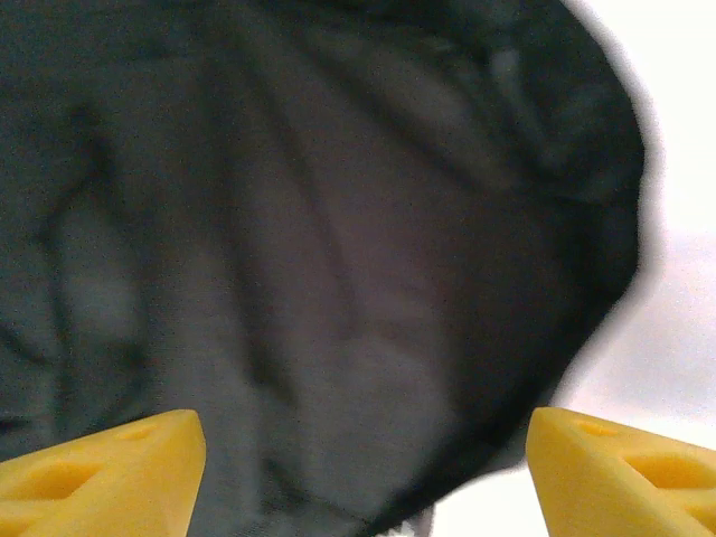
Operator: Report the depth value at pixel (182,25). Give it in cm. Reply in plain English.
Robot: Looking through the camera, pixel (182,25) is about 18.2 centimetres away.
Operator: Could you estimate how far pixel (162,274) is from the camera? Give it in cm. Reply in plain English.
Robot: Pixel (162,274) appears at a camera distance of 17.5 centimetres.
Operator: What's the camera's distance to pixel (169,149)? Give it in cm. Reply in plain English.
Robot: The z-distance from the camera to pixel (169,149) is 17.5 centimetres.
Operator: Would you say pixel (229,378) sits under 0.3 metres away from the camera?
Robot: yes
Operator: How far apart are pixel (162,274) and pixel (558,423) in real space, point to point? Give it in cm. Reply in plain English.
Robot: From pixel (162,274) to pixel (558,423) it is 15.1 centimetres.
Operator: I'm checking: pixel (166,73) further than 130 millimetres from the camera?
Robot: yes
